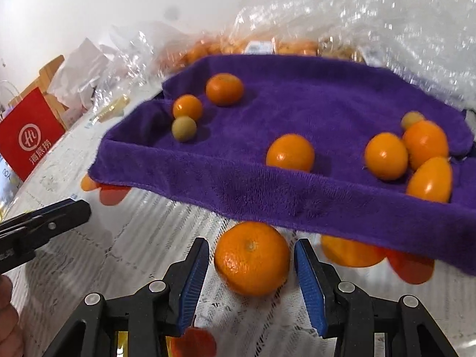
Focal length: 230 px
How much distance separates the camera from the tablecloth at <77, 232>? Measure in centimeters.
approx. 15.5cm

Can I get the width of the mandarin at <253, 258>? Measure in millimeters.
approx. 38mm

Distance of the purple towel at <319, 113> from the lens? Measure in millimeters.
approx. 210mm

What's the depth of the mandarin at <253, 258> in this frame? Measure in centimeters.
approx. 10.1cm

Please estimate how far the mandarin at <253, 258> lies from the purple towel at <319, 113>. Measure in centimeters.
approx. 16.7cm

